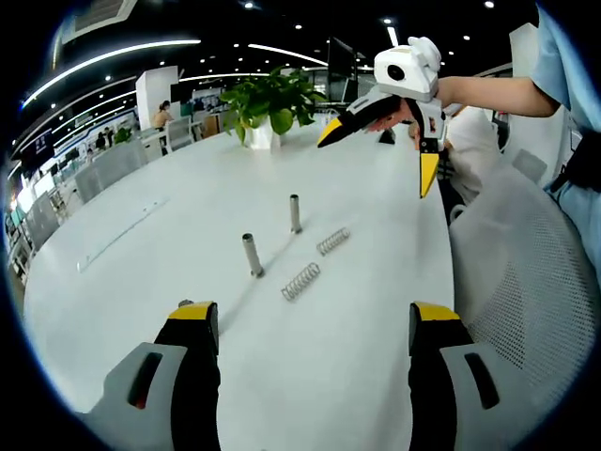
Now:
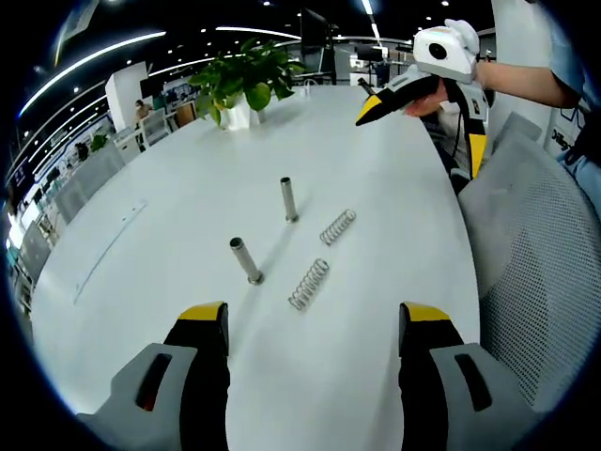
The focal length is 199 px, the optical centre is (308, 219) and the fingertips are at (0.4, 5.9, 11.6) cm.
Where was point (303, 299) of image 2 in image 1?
[294, 292]
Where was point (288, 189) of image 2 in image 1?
[296, 204]
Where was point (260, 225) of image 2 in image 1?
[267, 230]
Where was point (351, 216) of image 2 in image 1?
[346, 234]
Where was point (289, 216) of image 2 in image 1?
[294, 228]
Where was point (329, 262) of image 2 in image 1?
[321, 267]
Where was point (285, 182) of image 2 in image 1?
[294, 198]
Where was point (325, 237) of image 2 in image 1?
[321, 247]
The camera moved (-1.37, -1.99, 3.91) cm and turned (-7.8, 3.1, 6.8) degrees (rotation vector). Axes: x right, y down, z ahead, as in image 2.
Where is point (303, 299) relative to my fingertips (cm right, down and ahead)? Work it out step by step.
Match in image 1: (294, 292)
Lens distortion: small
With the camera's turn undone = (294, 292) rotated by (7.8, -3.1, -6.8) degrees = (291, 265)
Parallax in y = 265 - 299 = -34 px
Pixels from centre = 265 - 219 = 46 px
Depth = (focal length * move down - pixels from centre * move ahead) / parallax = (199 * (-1.99) - 46 * 3.91) / (-34) = (-396.01 - 179.86) / (-34) = -575.87 / (-34) = 16.9 cm
Right of the camera: about -0.5 cm
Down from the camera: about 7.1 cm
From the fingertips = (right, down, depth) - fingertips = (-0.5, 7.1, 16.9) - (0.4, 5.9, 11.6) = (-0.9, 1.2, 5.3) cm
Would closing now pinch that exact spot? no
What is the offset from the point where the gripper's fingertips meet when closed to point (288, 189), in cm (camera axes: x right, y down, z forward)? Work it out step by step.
Match in image 1: (296, 204)
Lens distortion: small
With the camera's turn undone = (296, 204) rotated by (7.8, -3.1, -6.8) degrees = (281, 178)
Parallax in y = 178 - 189 = -11 px
Pixels from centre = 178 - 219 = -41 px
Depth = (focal length * move down - pixels from centre * move ahead) / parallax = (199 * (-1.99) - (-41) * 3.91) / (-11) = (-396.01 - (-160.31)) / (-11) = -235.7 / (-11) = 21.4 cm
Right of the camera = (x - centre x) * depth / focal length = (288 - 308) * 21.4 / 199 = -2.2 cm
Down from the camera = (y - centre y) * depth / focal length = (189 - 219) * 21.4 / 199 = -3.2 cm
From the fingertips = (right, down, depth) - fingertips = (-2.2, -3.2, 21.4) - (0.4, 5.9, 11.6) = (-2.6, -9.1, 9.8) cm
Would closing now pinch that exact spot? no
